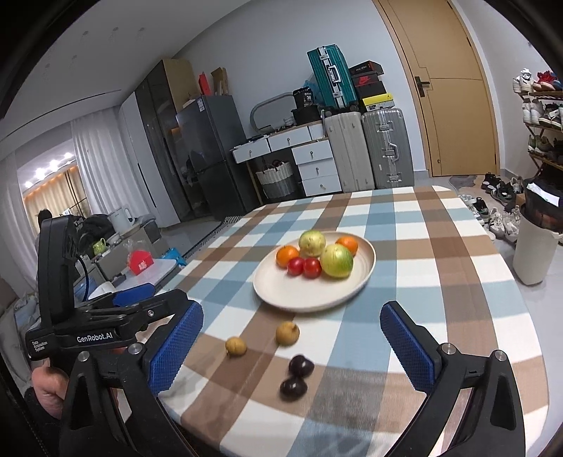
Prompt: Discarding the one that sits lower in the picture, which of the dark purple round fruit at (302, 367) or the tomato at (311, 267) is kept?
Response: the tomato

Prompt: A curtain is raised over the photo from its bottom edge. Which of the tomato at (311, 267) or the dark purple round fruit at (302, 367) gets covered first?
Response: the dark purple round fruit

